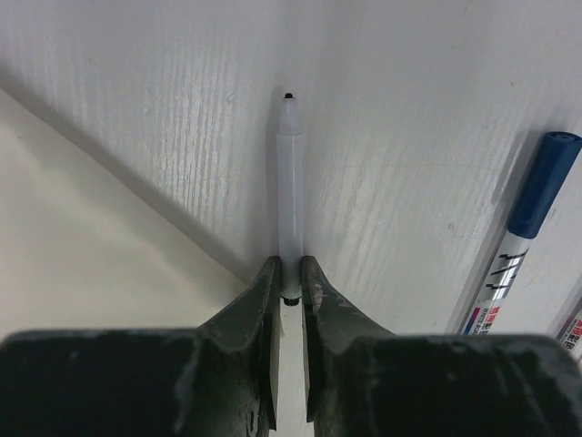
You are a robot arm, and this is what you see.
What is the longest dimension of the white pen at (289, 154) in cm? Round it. 8 centimetres
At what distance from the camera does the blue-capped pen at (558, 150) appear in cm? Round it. 13 centimetres
